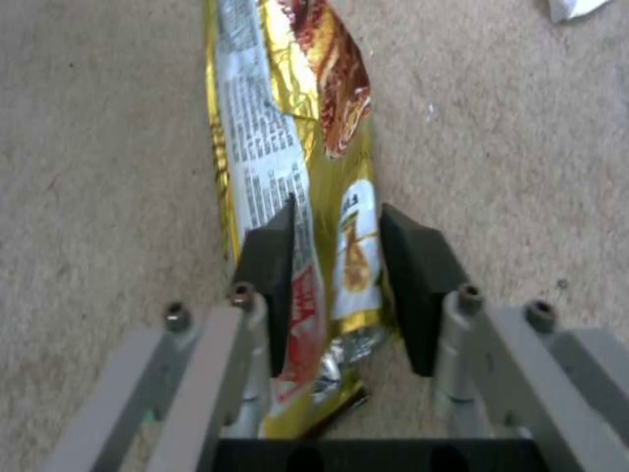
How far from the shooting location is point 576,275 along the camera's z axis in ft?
0.481

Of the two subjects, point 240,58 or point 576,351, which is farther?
point 240,58

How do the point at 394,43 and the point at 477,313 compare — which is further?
the point at 394,43

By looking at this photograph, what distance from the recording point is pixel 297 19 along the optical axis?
0.470 feet

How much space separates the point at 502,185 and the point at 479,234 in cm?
2.4

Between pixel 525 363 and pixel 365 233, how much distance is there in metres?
0.061

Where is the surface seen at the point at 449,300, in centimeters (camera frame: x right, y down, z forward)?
(3.5, 1.3, 8.2)

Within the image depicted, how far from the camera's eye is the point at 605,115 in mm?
166

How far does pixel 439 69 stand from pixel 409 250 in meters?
0.109

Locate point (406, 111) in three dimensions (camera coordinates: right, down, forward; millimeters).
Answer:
(48, -49, 166)

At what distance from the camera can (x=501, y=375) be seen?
0.067 metres

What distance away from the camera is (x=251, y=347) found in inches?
3.13

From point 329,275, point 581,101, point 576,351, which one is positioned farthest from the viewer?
point 581,101

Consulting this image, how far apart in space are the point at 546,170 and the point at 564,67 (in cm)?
4.9

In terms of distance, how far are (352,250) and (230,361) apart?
0.192 feet

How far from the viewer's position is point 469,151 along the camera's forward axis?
0.530 feet

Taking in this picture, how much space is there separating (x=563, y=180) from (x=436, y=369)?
0.408 ft

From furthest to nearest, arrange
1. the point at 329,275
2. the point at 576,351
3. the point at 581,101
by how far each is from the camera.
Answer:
1. the point at 581,101
2. the point at 329,275
3. the point at 576,351

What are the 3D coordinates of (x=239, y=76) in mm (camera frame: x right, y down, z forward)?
(-36, -57, 153)

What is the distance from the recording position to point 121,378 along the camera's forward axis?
0.065m

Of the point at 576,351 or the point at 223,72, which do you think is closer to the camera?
the point at 576,351

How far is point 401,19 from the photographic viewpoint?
0.589ft

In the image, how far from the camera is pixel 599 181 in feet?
0.518
